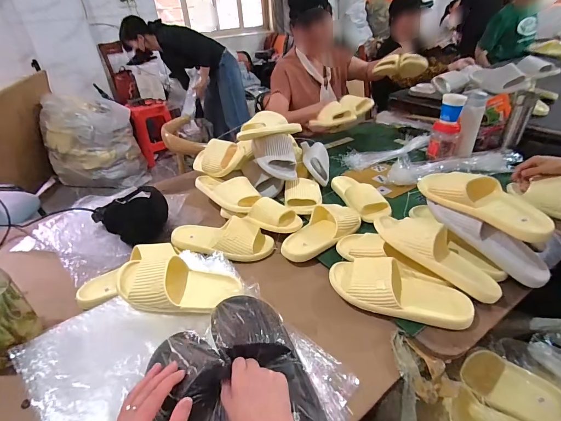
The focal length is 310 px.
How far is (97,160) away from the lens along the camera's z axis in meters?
2.300

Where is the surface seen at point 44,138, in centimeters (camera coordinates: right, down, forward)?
(-173.7, -52.5, 226.2)

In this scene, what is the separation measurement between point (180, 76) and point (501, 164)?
2176 mm

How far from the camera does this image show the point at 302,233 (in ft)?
2.496

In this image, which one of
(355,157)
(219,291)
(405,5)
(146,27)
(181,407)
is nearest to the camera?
(181,407)

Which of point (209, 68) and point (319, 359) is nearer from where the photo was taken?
point (319, 359)

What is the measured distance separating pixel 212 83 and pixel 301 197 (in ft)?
5.988

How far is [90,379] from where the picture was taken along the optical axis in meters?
0.466

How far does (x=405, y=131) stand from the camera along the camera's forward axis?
138.3cm

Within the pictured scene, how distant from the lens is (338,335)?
54.9cm

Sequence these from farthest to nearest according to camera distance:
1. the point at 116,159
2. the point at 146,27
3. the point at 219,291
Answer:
the point at 116,159 > the point at 146,27 > the point at 219,291

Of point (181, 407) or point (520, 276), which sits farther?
point (520, 276)

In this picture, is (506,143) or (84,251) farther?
(506,143)

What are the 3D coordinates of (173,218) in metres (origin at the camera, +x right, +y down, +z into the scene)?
(-0.310, 0.023, 0.895)

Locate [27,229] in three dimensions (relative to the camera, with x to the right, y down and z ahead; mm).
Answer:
(-716, 53, 871)

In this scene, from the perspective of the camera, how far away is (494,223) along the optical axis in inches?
24.50

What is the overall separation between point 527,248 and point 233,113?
2.153 metres

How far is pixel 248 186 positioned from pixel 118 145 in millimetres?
1914

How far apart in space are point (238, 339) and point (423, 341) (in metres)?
0.316

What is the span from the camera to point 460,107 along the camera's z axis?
40.87 inches

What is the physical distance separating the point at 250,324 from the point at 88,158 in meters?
2.345

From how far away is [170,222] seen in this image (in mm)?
881

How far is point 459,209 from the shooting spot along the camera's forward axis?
0.653 m
